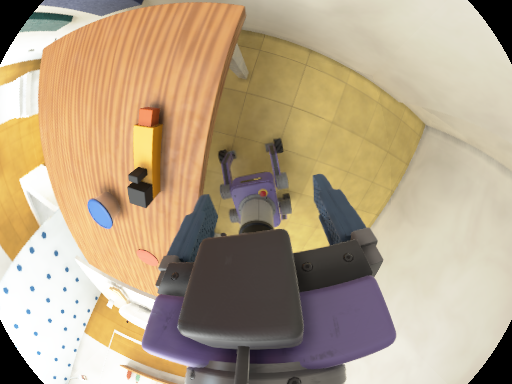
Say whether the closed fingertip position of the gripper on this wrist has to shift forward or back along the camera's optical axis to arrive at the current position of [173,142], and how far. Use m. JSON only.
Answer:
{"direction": "forward", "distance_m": 0.171}

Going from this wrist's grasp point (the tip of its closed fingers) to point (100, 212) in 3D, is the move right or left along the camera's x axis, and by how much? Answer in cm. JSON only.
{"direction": "left", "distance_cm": 45.8}

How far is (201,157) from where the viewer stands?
34.8cm

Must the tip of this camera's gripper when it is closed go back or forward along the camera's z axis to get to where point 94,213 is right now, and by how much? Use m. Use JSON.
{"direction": "forward", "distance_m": 0.201}

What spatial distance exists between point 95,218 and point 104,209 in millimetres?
91

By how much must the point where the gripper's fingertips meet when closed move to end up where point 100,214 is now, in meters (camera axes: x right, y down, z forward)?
(-0.464, 0.061, 0.201)

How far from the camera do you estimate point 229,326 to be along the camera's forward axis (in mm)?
30

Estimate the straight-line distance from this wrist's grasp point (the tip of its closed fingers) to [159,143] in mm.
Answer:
287

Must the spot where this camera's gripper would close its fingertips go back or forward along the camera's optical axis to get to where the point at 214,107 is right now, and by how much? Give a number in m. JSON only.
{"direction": "forward", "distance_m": 0.143}

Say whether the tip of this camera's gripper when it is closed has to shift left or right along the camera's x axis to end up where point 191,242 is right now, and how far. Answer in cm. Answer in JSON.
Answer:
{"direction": "left", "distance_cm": 4.8}

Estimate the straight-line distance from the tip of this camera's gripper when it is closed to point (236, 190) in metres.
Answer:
0.71

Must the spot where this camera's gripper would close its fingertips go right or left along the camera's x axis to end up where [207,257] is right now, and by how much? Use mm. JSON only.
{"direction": "left", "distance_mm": 21}

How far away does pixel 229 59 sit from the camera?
26.7cm

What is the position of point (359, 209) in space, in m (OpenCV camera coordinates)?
(0.971, 0.164, 1.412)

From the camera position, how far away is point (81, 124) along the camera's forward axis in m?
0.28

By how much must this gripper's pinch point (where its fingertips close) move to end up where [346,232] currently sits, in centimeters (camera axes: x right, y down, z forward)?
(4.4, 1.7, -7.4)

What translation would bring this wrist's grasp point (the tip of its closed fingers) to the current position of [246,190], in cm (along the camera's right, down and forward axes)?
(-5.3, -1.2, 69.7)

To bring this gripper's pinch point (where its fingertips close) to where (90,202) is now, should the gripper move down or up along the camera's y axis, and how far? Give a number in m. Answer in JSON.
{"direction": "down", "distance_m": 0.026}

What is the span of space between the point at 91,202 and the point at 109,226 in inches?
3.62

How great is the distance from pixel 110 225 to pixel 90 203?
0.09m
